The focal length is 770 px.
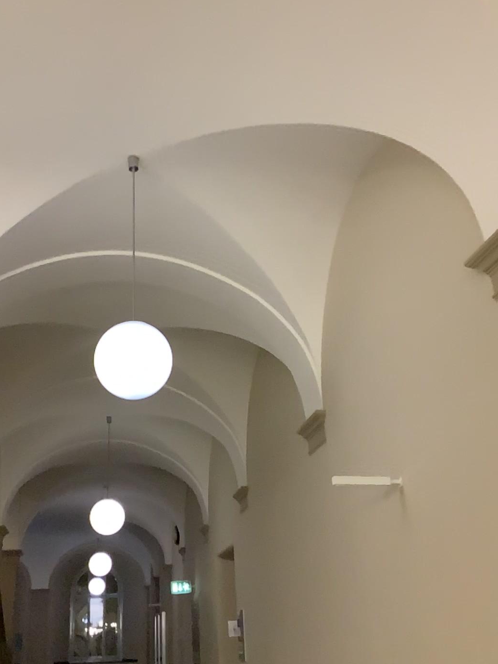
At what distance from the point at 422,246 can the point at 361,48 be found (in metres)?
1.19

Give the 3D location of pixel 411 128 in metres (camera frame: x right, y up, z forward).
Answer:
(0.88, 1.10, 4.19)

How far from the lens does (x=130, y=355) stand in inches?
180

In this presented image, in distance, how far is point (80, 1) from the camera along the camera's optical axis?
4008 millimetres

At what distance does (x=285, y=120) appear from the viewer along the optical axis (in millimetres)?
4753

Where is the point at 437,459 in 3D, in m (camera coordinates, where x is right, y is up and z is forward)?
(1.05, -0.71, 4.32)

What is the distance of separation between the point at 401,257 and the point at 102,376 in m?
2.00

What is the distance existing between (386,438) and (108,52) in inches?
114

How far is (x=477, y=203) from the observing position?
388cm

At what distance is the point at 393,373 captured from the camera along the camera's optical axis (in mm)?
4891

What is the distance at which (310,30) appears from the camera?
13.2 ft

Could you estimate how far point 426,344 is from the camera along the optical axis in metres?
4.48

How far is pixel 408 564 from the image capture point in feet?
15.1

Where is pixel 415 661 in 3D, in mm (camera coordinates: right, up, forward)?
(950, -1884, 4406)

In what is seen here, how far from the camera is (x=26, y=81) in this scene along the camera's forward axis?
179 inches
